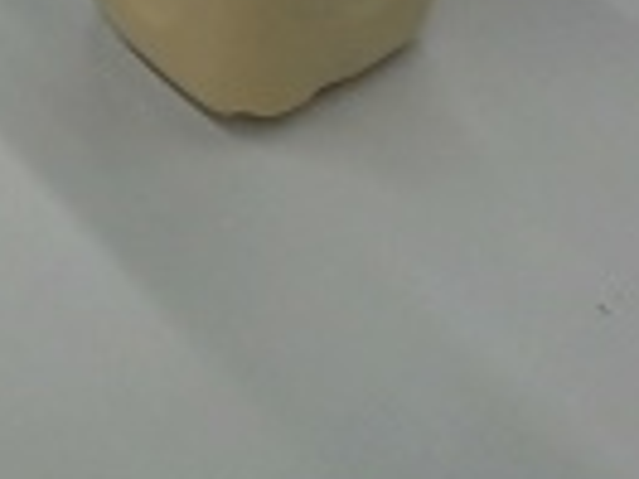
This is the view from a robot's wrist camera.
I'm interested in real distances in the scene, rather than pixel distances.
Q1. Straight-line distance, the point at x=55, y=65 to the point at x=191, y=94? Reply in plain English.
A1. The estimated distance from the point at x=191, y=94 to the point at x=55, y=65 is 45 mm.

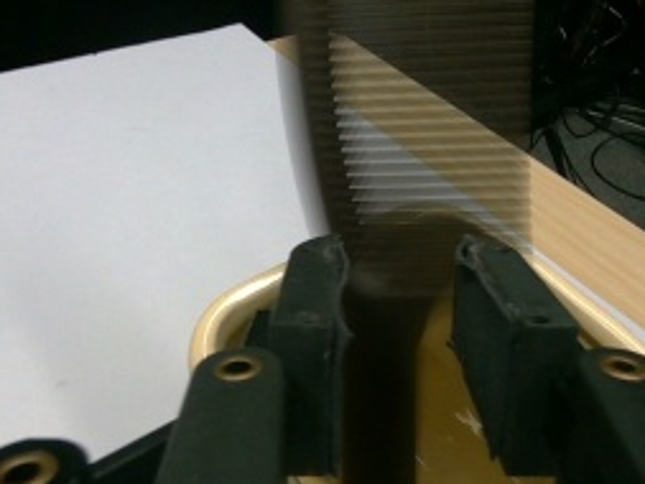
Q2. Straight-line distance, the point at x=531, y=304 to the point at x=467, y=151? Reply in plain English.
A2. The estimated distance from the point at x=467, y=151 to the point at x=531, y=304 is 32 mm.

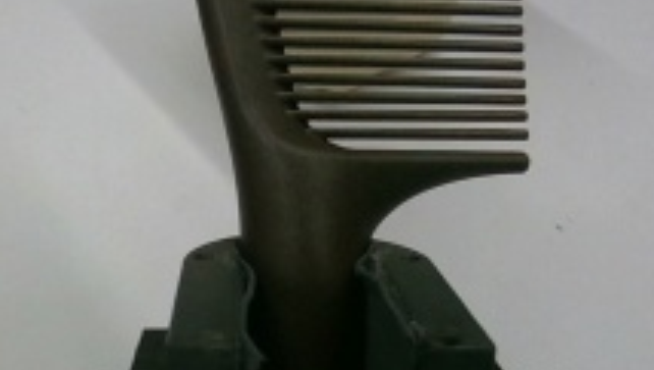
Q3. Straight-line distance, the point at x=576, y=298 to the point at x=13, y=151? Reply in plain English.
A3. The estimated distance from the point at x=13, y=151 to the point at x=576, y=298 is 206 mm.

